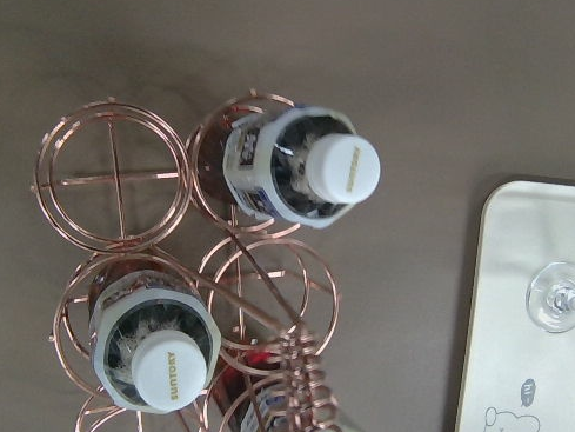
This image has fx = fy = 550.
Under 9 inches from the camera, the spot at pixel (427, 308)?
No.

Distance, the spot at pixel (38, 350) to the spot at pixel (314, 178), in inches?
About 11.8 inches, straight-line.

Which is nearer to us in this shot, the spot at pixel (38, 350) or the spot at pixel (314, 178)?
The spot at pixel (314, 178), it seems.

What's the depth to the spot at pixel (37, 314), in inches?
It's 16.9 inches away.

